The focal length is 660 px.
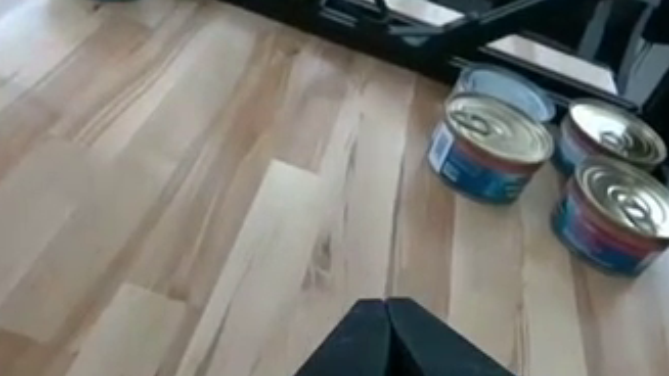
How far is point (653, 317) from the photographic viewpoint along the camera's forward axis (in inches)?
17.51

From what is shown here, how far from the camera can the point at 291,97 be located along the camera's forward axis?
1.715ft

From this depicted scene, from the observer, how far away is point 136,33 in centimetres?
52.5

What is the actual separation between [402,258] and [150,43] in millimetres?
263

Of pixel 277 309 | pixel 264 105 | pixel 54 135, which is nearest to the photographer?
pixel 277 309

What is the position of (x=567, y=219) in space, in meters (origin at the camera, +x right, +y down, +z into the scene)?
(0.167, 0.023, 0.475)

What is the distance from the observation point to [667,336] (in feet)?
1.426

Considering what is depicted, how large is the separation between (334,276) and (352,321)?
0.292 m

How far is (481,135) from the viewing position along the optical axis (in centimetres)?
48.5

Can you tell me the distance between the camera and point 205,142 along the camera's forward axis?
44.6cm

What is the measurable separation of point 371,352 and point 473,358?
0.49 inches

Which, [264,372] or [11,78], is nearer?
[264,372]

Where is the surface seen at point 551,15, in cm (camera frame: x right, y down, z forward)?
(18.6, -14.8, 57.5)

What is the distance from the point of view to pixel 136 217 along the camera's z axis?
37.3 cm

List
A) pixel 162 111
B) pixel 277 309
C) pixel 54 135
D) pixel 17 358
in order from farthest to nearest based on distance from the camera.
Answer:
1. pixel 162 111
2. pixel 54 135
3. pixel 277 309
4. pixel 17 358

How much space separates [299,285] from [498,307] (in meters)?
0.126

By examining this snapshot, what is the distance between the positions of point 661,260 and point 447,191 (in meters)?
0.175

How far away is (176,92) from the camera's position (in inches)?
18.89

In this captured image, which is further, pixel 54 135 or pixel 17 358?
pixel 54 135

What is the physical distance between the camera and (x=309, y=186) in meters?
0.442

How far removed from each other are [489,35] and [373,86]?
0.120 meters

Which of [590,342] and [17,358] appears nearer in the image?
[17,358]

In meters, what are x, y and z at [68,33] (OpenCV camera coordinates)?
(-0.198, -0.115, 0.496)
